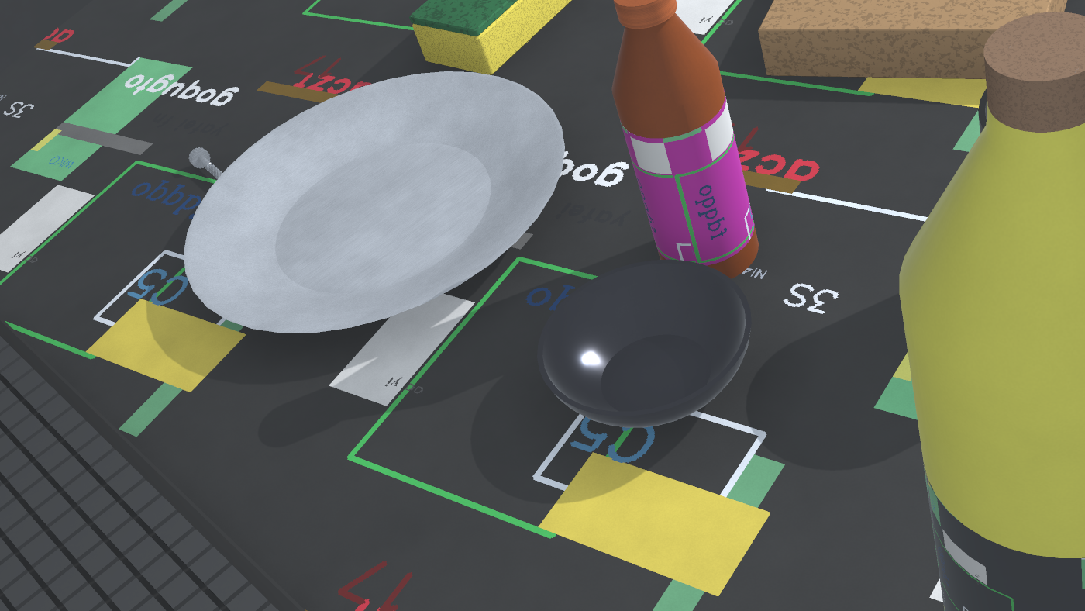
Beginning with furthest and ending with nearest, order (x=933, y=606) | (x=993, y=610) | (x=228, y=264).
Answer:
1. (x=228, y=264)
2. (x=933, y=606)
3. (x=993, y=610)

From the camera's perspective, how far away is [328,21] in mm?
1139

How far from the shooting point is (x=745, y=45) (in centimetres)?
95.3

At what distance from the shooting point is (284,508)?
0.753m

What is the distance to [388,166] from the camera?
0.956 metres

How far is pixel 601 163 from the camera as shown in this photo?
899 mm

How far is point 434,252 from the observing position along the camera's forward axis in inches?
34.37

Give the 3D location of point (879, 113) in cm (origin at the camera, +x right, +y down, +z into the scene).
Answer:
(20.5, -11.7, 86.0)

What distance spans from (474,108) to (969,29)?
1.068 ft

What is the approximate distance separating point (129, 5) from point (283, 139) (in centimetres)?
36.8

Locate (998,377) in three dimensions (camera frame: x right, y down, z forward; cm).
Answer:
(12.4, 2.0, 38.4)

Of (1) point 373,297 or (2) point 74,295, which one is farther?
(2) point 74,295

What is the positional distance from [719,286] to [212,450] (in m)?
0.302

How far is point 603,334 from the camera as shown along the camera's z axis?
30.19 inches

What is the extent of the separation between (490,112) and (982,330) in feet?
1.978

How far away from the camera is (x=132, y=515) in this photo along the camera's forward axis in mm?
760

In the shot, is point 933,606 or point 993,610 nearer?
point 993,610
